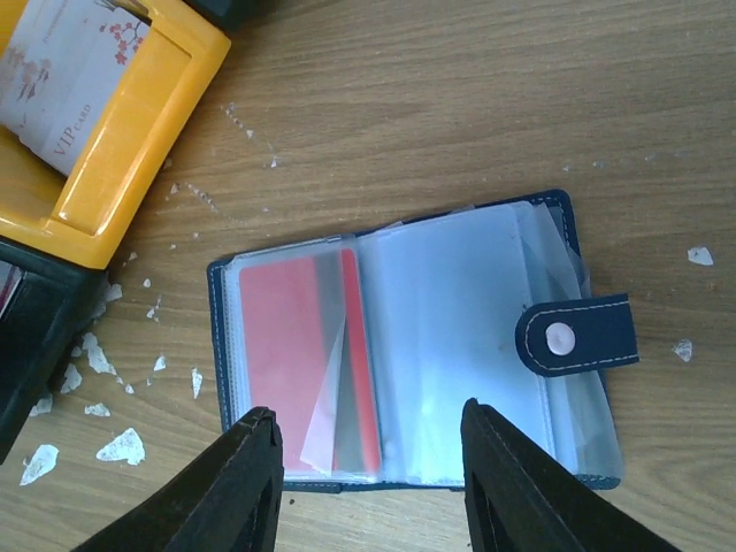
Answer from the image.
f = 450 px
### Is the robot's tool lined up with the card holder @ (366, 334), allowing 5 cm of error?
Yes

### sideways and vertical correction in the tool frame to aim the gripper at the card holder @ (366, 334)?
0.2 cm left, then 2.4 cm down

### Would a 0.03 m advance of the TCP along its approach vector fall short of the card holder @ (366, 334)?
Yes

